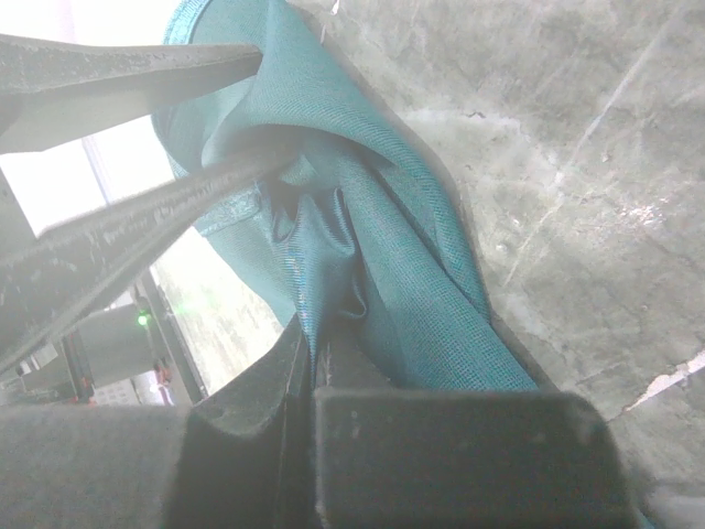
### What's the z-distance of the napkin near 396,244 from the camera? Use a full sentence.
Seen from the camera, the napkin near 396,244 lies at a depth of 10.9 centimetres.

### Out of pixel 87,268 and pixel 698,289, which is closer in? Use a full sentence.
Measured from the camera, the closer of pixel 87,268 and pixel 698,289 is pixel 698,289.

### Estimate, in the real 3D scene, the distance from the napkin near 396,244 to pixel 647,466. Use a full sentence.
In the real scene, the napkin near 396,244 and pixel 647,466 are separated by 6.3 centimetres, point to point.

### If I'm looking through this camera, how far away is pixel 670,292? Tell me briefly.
Along the camera's viewing axis, pixel 670,292 is 7.2 centimetres out.

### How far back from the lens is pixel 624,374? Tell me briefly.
Pixel 624,374 has a depth from the camera of 8.2 centimetres.

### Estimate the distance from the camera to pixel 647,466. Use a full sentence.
Seen from the camera, pixel 647,466 lies at a depth of 8.2 centimetres.

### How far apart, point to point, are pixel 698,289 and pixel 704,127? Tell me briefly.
The Euclidean distance from pixel 698,289 to pixel 704,127 measures 2.3 centimetres.

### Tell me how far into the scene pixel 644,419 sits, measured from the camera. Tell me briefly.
From the lens, pixel 644,419 is about 8.1 centimetres away.

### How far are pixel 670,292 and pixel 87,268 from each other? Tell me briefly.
Pixel 670,292 and pixel 87,268 are 10.0 centimetres apart.

